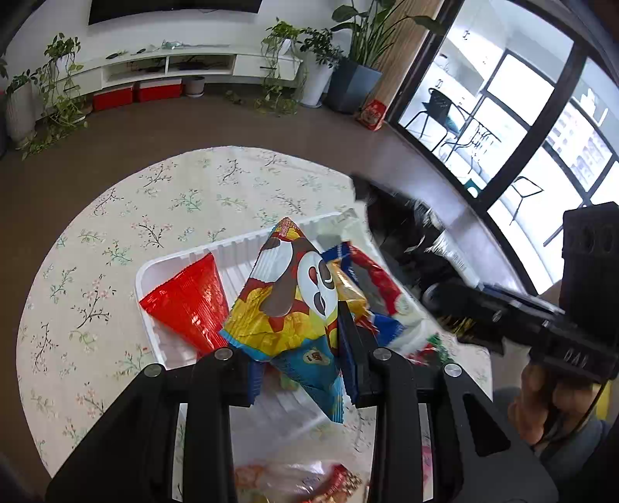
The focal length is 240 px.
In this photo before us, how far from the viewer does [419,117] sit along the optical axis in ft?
7.044

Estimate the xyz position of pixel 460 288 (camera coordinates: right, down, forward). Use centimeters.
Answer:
(9.6, 2.4, 12.0)

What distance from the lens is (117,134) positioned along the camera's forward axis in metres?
0.950

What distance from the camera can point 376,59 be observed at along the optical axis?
1.610 m

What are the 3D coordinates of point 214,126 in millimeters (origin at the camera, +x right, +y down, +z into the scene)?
(-515, -720, 1220)

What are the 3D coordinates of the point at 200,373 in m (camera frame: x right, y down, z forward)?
(-0.033, 0.042, 0.067)

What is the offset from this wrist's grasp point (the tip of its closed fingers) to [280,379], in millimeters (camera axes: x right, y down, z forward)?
(-19, 87, 67)

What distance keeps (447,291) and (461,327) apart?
28 mm

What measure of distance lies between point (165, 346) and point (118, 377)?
6.8 centimetres

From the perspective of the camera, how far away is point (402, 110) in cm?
218.0

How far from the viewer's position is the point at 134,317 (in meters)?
0.188

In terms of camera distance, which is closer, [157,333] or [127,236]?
[157,333]

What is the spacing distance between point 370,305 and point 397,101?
2.757 meters

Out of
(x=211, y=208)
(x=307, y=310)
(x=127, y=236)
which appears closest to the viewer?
(x=307, y=310)

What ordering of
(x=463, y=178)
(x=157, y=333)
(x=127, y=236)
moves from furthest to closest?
(x=463, y=178)
(x=127, y=236)
(x=157, y=333)

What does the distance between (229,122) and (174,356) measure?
4.767 feet

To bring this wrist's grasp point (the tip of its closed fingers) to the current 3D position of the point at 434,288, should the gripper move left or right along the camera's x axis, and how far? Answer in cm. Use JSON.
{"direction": "right", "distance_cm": 8.4}

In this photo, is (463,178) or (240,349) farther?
(463,178)

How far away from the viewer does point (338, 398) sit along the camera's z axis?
100 millimetres

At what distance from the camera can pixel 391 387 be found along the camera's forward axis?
0.197ft

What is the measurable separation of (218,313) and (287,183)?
0.810ft

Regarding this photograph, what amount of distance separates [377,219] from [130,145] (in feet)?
4.390

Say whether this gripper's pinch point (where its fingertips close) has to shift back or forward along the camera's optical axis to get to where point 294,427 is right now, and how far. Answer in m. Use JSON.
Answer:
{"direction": "forward", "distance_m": 0.026}

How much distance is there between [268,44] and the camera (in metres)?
1.259

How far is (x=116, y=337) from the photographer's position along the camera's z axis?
168 mm

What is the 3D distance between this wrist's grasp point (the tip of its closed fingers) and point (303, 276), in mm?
36
